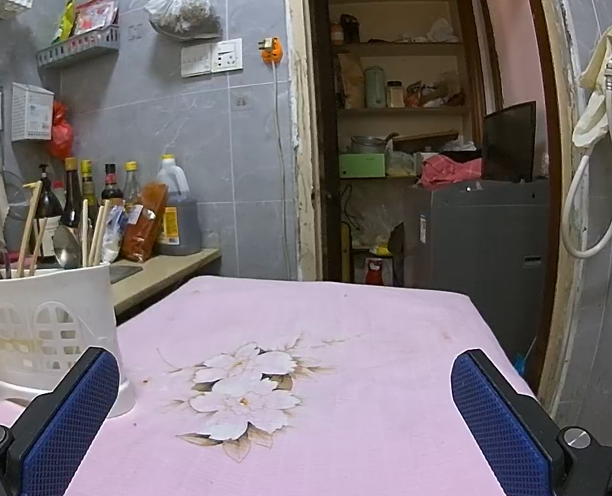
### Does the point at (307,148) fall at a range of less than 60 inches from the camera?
yes

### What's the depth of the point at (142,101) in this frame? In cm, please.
99.3 centimeters

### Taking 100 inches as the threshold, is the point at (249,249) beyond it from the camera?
no

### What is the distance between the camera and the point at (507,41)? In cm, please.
153.1 centimeters

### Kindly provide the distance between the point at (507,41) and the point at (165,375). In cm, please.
193.6 centimeters

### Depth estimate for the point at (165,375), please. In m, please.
0.375 meters

